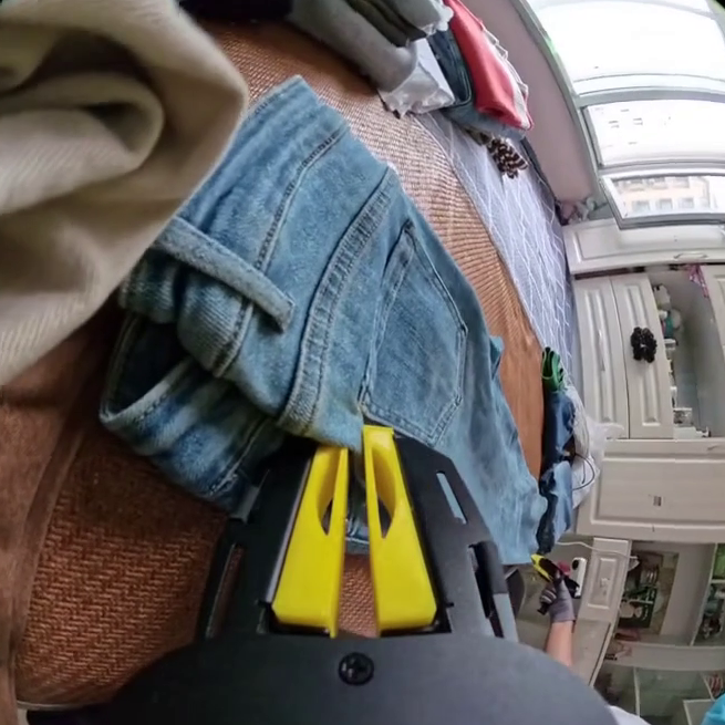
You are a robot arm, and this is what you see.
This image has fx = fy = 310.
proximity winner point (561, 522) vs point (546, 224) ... Point (561, 522)
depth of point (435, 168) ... 70 cm
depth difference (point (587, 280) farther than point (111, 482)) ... 261 cm
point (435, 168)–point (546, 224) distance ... 251 cm
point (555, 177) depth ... 285 cm
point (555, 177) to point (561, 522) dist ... 349 cm
